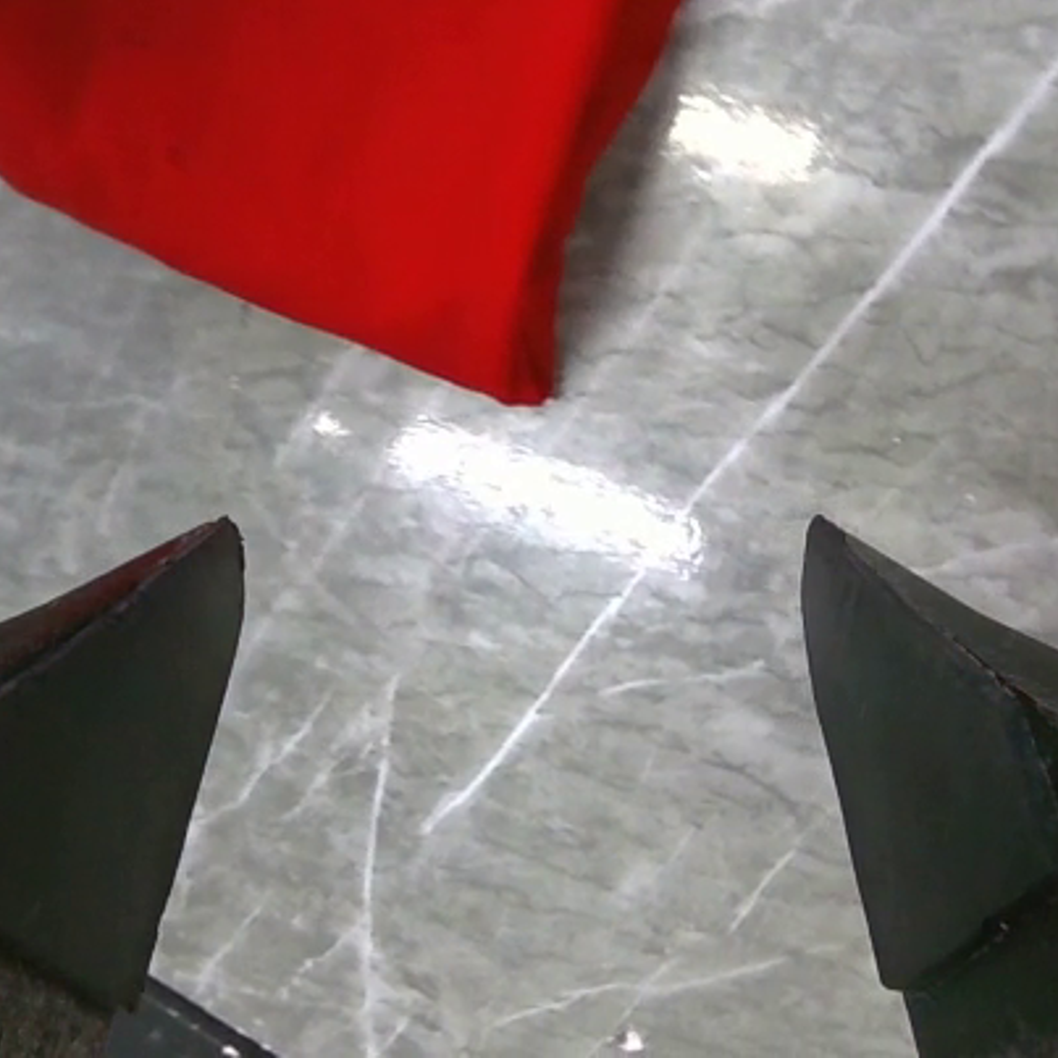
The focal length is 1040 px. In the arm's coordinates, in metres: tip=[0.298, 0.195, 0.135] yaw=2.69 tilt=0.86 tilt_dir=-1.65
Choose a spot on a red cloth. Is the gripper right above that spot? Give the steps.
Red cloth: pixel (318, 48)
Where the gripper would land: (727, 454)
Offset right in the image: about -0.106 m
Offset up in the image: about 0.106 m
Image right, in the arm's axes = (cos(yaw), sin(yaw)) = (cos(2.69), sin(2.69)) = (-0.900, 0.436)
Image up, in the arm's axes = (-sin(yaw), cos(yaw)) = (-0.436, -0.900)
Move = offset right * image right + offset up * image up = -0.106 * (-0.900, 0.436) + 0.106 * (-0.436, -0.900) = (0.049, -0.142) m
Target = tip + move = (0.298, 0.195) + (0.049, -0.142) = (0.347, 0.053) m
Length of the move = sqrt(0.049^2 + (-0.142)^2) = 0.150 m
Lined up (within 0.02 m)? 0.150 >= 0.02, so no
